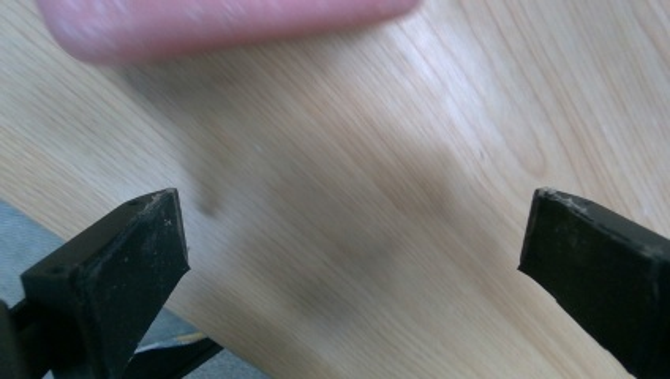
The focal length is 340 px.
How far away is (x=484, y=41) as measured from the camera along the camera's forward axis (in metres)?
0.101

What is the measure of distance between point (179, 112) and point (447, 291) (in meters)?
0.111

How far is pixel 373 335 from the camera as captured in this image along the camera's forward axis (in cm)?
13.3

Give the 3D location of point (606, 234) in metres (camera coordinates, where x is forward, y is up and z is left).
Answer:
(0.065, -0.009, -0.052)

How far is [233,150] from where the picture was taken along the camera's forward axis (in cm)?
10.4

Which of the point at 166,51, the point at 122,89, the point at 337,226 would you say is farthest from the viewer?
the point at 337,226

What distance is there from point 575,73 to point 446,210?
0.192 feet

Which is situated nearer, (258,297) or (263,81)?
(263,81)

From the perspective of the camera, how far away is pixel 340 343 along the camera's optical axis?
13.2 cm

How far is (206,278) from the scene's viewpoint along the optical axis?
0.384 feet

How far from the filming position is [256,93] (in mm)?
99

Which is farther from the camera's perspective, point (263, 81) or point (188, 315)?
point (188, 315)

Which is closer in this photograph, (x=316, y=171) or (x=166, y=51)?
(x=166, y=51)

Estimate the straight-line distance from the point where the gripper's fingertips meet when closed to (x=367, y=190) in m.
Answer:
0.006

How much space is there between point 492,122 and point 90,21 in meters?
0.107

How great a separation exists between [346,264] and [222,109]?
2.58 inches

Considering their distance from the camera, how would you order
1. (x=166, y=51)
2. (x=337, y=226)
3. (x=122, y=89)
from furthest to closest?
(x=337, y=226) > (x=122, y=89) > (x=166, y=51)

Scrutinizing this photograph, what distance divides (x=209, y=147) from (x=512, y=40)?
0.096 m

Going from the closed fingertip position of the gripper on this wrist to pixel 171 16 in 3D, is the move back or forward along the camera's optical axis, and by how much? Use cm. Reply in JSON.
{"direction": "back", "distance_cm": 4.8}

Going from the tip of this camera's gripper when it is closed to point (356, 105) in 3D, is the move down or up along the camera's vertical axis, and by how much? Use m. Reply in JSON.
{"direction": "up", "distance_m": 0.032}

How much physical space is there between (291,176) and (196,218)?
33 millimetres

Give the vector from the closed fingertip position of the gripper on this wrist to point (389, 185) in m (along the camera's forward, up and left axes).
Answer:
(0.001, 0.008, -0.009)

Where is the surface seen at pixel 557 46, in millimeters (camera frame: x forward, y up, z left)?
(103, 43, -67)

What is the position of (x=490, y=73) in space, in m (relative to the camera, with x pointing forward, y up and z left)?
(0.104, 0.035, -0.048)

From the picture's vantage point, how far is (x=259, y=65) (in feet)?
0.317

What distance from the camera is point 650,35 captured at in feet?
0.343

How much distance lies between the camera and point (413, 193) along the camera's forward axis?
4.52 inches
